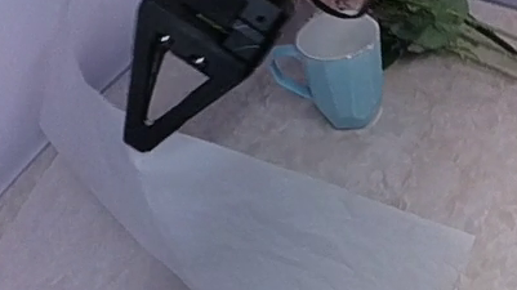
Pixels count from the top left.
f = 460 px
width check, the blue mug vs 45 mm: is it wider Answer: Yes.
From this vantage point, how far off is the blue mug (millimetres)? Answer in a sentence. Answer: In this image, the depth of the blue mug is roughly 423 mm.
